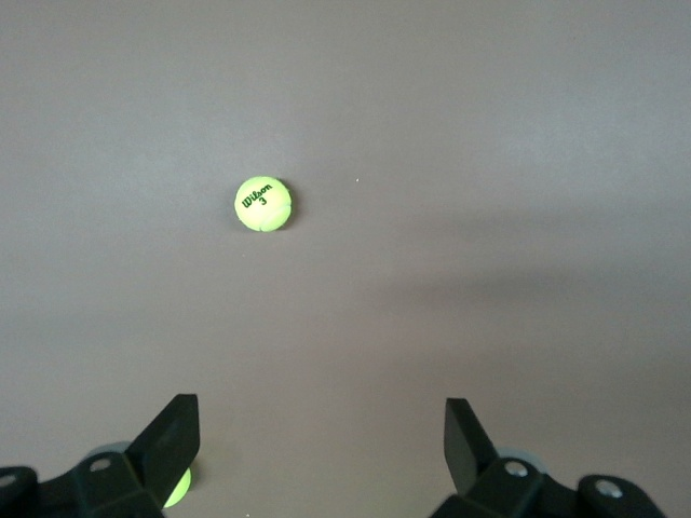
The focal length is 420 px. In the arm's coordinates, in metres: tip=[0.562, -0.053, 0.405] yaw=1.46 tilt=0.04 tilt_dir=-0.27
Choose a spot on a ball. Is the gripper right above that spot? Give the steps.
Ball: at (262, 200)
Spot straight below the gripper: (343, 269)
Offset right in the picture ≈ -0.091 m
Offset up in the picture ≈ 0.095 m
Picture right, in the arm's axes = (cos(yaw), sin(yaw)) = (cos(1.46), sin(1.46)) = (0.111, 0.994)
Picture up, in the arm's axes = (-sin(yaw), cos(yaw)) = (-0.994, 0.111)
Move = offset right · picture right + offset up · picture up = -0.091 · (0.111, 0.994) + 0.095 · (-0.994, 0.111) = (-0.105, -0.080) m
New position = tip + move = (0.562, -0.053) + (-0.105, -0.080) = (0.457, -0.133) m
Length of the move = √((-0.105)² + (-0.080)²) = 0.132 m
Lined up (within 0.02 m)? 0.132 ≥ 0.02, so no
